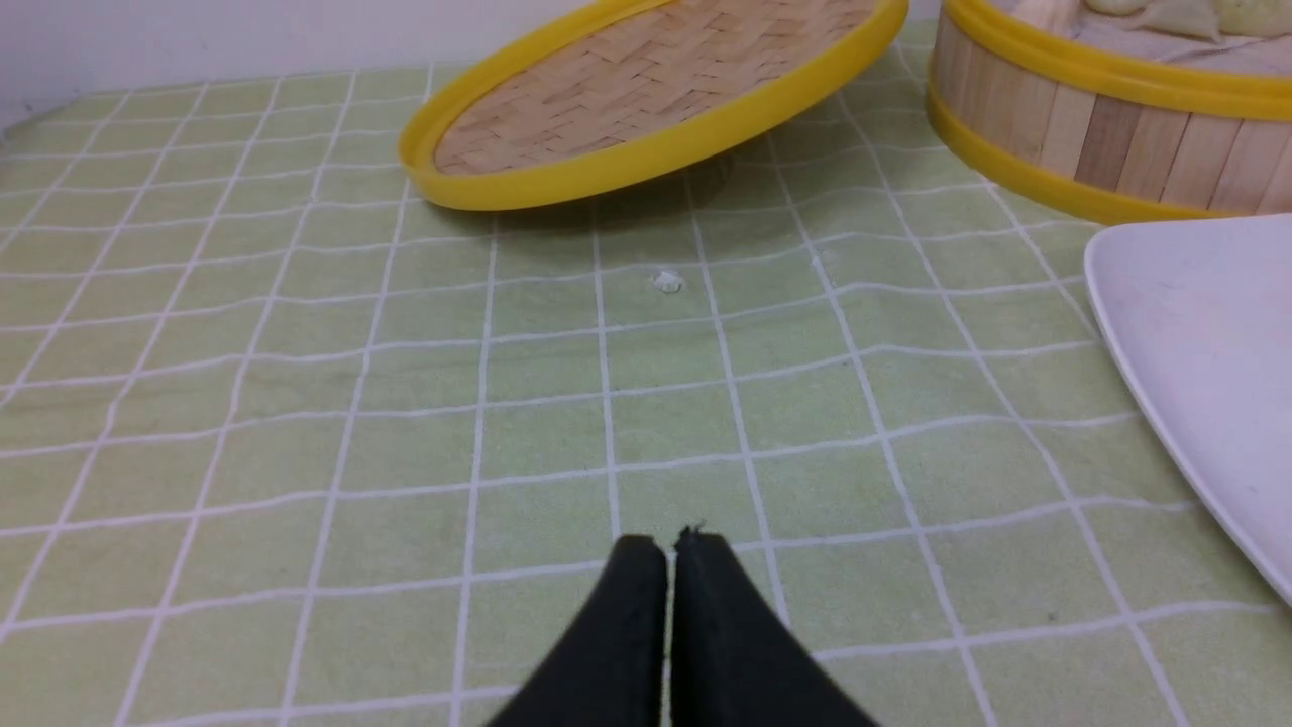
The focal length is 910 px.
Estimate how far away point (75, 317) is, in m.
0.401
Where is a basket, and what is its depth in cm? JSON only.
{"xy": [1133, 139], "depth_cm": 38.1}
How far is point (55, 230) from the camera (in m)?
0.459
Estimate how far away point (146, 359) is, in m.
0.376
